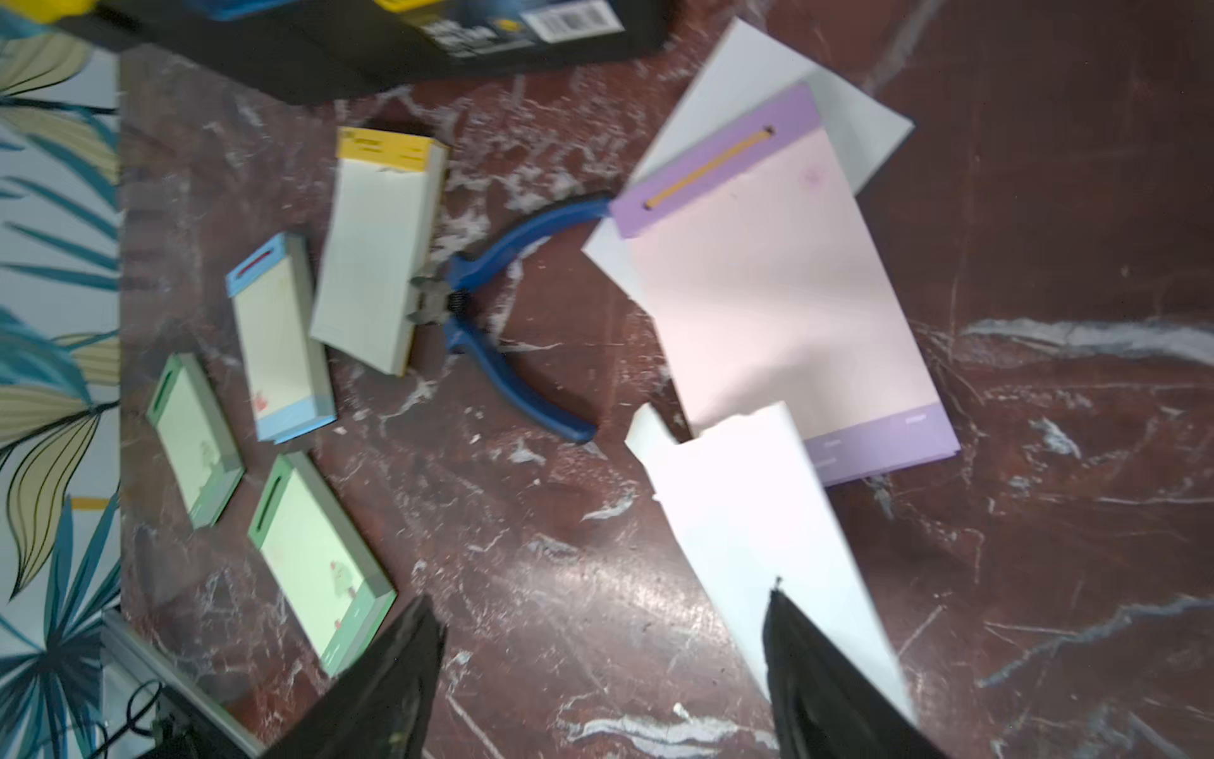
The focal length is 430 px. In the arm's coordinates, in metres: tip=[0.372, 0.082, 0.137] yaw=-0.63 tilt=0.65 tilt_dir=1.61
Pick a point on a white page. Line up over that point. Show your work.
White page: at (740, 491)
Spot straight below the gripper: (701, 503)
Gap right in the image: about 0.017 m
Gap up in the image: about 0.007 m
Image right, in the arm's axes = (cos(yaw), sin(yaw)) = (cos(-0.63), sin(-0.63)) = (0.808, -0.589)
Image up, in the arm's axes = (-sin(yaw), cos(yaw)) = (0.589, 0.808)
Move = gap right * image right + gap up * image up = 0.017 * (0.808, -0.589) + 0.007 * (0.589, 0.808) = (0.018, -0.004) m
New position = tip + move = (0.372, 0.082) + (0.018, -0.004) = (0.390, 0.078) m
Distance to move = sqrt(0.018^2 + (-0.004)^2) = 0.018 m
Lined up already (within 0.02 m)? 0.018 < 0.02, so yes
